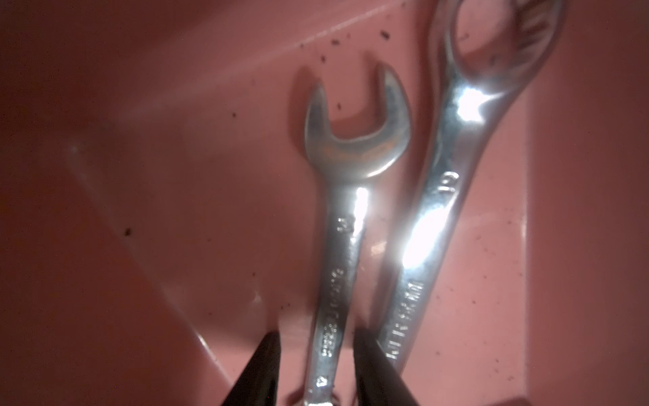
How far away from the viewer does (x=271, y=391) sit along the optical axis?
3.02 inches

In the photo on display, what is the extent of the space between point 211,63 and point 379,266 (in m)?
0.082

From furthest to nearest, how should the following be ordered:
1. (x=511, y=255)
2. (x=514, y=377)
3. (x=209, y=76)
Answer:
(x=514, y=377)
(x=511, y=255)
(x=209, y=76)

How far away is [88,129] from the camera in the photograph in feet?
0.218

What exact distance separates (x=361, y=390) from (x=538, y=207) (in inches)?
3.45

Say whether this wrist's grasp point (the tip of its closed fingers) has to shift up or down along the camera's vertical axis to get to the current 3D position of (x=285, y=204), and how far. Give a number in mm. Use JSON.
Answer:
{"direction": "up", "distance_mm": 50}

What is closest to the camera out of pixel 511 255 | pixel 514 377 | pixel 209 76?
pixel 209 76

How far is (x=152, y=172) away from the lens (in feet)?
0.235

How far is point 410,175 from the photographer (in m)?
0.075

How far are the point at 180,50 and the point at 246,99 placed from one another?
0.065ft

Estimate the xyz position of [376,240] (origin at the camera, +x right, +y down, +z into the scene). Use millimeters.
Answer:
(20, 12, 83)

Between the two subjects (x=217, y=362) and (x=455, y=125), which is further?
(x=217, y=362)

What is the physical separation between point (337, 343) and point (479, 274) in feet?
0.207

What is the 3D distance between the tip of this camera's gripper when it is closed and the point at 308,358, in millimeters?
17

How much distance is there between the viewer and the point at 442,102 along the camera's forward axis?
6.2 centimetres

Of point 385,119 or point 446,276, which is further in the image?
point 446,276

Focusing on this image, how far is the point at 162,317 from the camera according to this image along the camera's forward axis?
86 mm

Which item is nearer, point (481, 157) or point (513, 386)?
point (481, 157)

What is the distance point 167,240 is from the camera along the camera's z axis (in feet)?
0.263

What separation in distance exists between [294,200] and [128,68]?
2.24 inches

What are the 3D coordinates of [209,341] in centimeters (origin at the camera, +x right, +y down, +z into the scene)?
(-4.8, 5.5, 9.8)

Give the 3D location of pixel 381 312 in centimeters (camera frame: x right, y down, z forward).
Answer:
(2.5, 4.2, 9.5)

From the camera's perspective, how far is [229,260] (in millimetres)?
84

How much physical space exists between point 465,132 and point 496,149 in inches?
0.70

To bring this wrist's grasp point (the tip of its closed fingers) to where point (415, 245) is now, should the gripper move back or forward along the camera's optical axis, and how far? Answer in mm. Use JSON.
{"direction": "back", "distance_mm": 18}

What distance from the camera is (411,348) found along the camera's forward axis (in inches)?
3.76

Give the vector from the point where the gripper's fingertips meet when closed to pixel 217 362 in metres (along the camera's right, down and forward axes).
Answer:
(-0.047, 0.016, 0.007)
